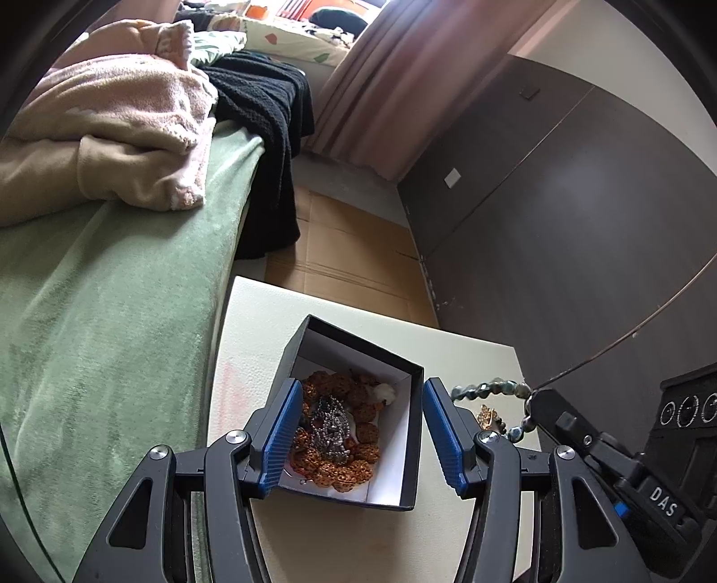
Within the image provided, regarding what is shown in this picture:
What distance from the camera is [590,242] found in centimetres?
57.2

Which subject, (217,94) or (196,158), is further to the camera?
(217,94)

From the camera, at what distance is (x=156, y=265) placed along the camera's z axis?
0.660ft

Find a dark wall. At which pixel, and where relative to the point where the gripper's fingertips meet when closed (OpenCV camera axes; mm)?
[559, 224], offset (629, -313, 542)

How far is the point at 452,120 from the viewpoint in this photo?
3.914 ft

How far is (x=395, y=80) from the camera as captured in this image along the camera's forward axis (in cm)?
99.9

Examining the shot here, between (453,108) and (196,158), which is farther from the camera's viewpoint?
(453,108)

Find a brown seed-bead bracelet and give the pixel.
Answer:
(347, 470)

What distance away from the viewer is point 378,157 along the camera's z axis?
1.403 m

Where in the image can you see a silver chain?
[331,425]

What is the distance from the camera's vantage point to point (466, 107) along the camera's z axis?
3.644 feet

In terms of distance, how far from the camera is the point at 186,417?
165 mm

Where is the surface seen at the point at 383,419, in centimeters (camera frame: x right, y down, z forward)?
(2.0, 9.2, 22.5)

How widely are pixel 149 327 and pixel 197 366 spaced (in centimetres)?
5.2

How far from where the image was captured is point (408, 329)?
0.323 metres

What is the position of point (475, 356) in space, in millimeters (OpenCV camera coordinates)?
(162, 63, 362)

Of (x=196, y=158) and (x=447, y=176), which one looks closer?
(x=196, y=158)

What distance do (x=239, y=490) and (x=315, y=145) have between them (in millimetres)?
1542

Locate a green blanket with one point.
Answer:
(112, 292)

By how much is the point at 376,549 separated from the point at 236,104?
2.190 feet

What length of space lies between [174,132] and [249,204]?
36.9cm
